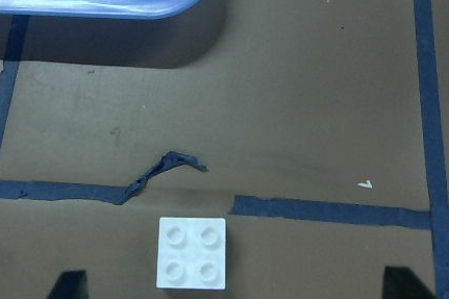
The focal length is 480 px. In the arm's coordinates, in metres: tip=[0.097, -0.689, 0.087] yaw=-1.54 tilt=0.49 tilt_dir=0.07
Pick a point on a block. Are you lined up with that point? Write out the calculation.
Block: pixel (191, 242)
Where the gripper would land: (227, 286)
Error right in the picture ≈ -0.016 m
Error up in the picture ≈ 0.020 m
Picture right, in the arm's axes = (cos(yaw), sin(yaw)) = (cos(-1.54), sin(-1.54)) = (0.031, -1.000)
Picture up, in the arm's axes = (-sin(yaw), cos(yaw)) = (1.000, 0.031)
Move = error right × picture right + error up × picture up = -0.016 × (0.031, -1.000) + 0.020 × (1.000, 0.031) = (0.020, 0.017) m
Goal = tip + move = (0.097, -0.689) + (0.020, 0.017) = (0.117, -0.672) m
Length of the move = √(0.020² + 0.017²) = 0.026 m
Lined up (within 0.02 m)? 0.026 ≥ 0.02, so no
